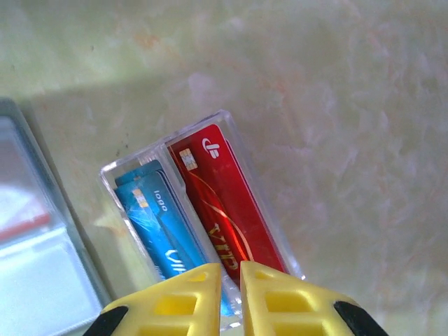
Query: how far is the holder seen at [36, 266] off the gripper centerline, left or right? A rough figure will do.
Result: 0.12 m to the left.
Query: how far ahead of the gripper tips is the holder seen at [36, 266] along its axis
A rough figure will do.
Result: Approx. 0.06 m.
